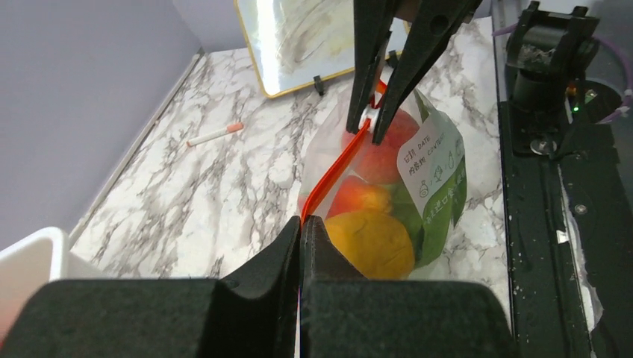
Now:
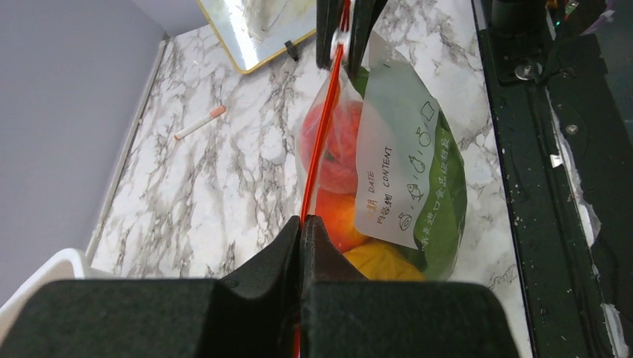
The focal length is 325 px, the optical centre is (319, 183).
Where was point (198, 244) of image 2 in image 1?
[185, 252]
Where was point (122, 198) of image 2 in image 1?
[119, 192]
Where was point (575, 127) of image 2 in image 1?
[583, 208]
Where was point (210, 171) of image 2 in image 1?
[214, 182]
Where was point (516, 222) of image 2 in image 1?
[516, 291]
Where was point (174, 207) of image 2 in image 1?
[169, 211]
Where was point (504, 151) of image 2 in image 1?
[511, 217]
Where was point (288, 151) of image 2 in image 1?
[296, 178]
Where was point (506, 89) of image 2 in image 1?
[520, 160]
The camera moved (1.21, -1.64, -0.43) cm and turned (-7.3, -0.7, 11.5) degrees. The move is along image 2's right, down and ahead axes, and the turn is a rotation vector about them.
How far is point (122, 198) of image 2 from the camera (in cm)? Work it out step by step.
Same point in image 1: (119, 192)
Lens distortion: small
Corrected for the turn = (119, 192) rotated by (7.3, 0.7, -11.5) degrees = (127, 190)
Disparity in y = 190 - 198 = -8 px, too small to triangulate
Estimated depth: about 65.3 cm
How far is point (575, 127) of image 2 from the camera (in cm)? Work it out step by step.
Same point in image 1: (583, 208)
Lens distortion: small
Corrected for the turn = (583, 208) rotated by (7.3, 0.7, -11.5) degrees = (587, 112)
Disparity in y = 112 - 127 = -15 px
Pixels from centre = 112 - 183 = -71 px
Depth = (focal length * move down - pixels from centre * move ahead) / disparity = (325 * (-1.64) - (-71) * (-0.43)) / (-15) = (-533 - 30.53) / (-15) = -563.53 / (-15) = 37.6 cm
